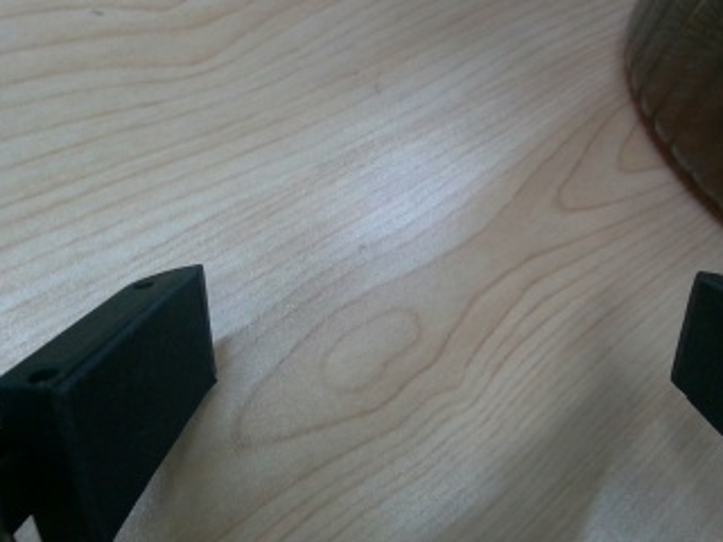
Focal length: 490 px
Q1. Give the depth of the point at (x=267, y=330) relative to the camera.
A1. About 104 millimetres

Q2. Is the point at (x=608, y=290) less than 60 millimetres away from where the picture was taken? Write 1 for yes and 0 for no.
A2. 0

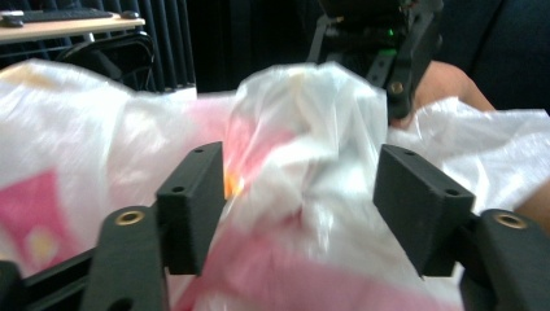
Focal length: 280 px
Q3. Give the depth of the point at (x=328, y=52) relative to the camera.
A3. About 195 millimetres

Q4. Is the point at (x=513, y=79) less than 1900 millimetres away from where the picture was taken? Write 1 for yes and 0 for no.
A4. 1

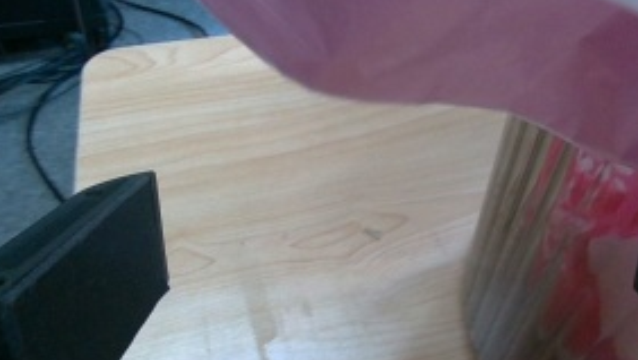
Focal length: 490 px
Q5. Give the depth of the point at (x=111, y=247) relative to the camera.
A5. About 74 millimetres

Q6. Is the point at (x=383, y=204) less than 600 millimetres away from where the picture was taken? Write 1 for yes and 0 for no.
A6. 1

